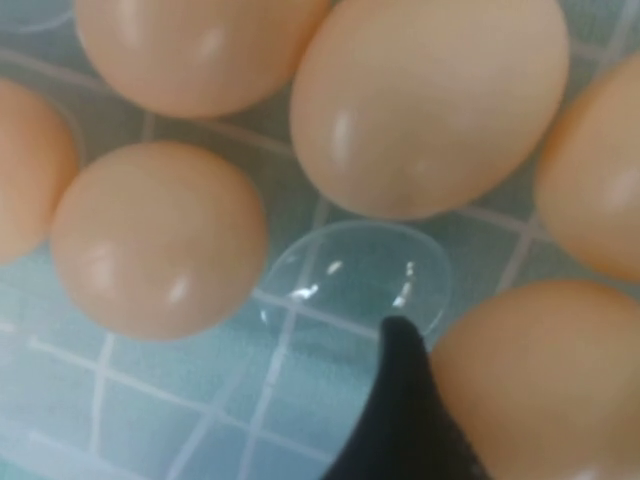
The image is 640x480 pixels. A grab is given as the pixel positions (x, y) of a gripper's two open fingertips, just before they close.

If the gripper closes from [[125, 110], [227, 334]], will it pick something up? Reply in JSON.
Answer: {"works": true}

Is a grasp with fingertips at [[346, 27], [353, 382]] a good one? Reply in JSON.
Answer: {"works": false, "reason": "misses"}

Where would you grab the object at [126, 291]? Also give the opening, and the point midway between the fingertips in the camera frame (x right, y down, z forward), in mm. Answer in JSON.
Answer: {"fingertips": [[111, 103], [272, 331]], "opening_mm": 67, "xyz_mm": [-28, -6, 147]}

